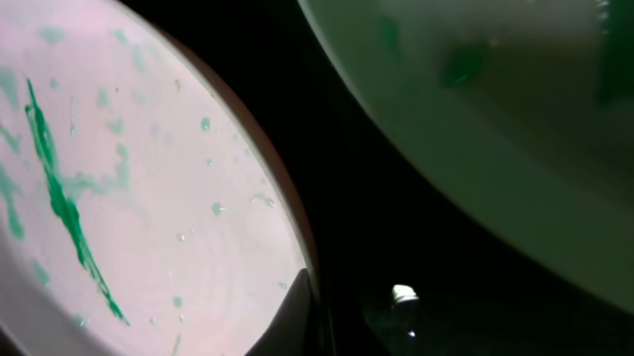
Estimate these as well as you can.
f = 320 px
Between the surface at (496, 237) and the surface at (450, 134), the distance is 2.8 cm.
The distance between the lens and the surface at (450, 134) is 7.3 cm.
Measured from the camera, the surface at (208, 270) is 12.0 cm away.
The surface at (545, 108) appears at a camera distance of 6.5 cm.
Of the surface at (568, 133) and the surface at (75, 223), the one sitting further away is the surface at (75, 223).
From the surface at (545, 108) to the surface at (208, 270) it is 11.4 cm.
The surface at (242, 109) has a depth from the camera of 9.1 cm.
